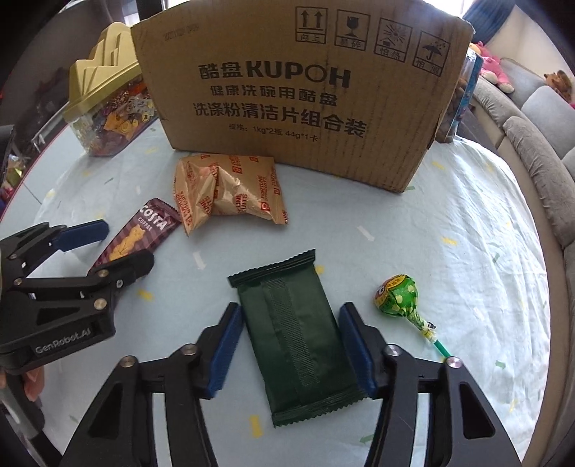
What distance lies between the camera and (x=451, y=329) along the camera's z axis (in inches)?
4.45

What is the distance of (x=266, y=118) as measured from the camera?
13.9 cm

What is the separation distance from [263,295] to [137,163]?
211 mm

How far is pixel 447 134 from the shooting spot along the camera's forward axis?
199mm

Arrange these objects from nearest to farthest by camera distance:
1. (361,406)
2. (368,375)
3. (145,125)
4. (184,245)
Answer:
(368,375)
(361,406)
(184,245)
(145,125)

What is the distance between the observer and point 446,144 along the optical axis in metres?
0.21

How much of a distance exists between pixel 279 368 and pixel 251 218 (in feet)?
0.33

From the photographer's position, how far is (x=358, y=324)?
0.310 ft

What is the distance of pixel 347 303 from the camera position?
0.11 meters

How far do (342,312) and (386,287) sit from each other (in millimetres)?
28

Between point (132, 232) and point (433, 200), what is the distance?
9.99 inches

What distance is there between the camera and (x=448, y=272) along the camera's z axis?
0.436 ft

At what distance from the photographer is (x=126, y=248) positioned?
0.13 meters

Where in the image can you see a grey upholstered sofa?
(531, 119)

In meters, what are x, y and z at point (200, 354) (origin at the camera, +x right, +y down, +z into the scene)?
(-0.035, 0.041, 0.074)

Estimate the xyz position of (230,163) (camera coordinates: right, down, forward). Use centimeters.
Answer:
(-3.9, -5.4, 13.2)

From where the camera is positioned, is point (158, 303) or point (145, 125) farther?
point (145, 125)

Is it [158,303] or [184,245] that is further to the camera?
[184,245]

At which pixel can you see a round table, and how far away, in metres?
(467, 223), 0.154 metres
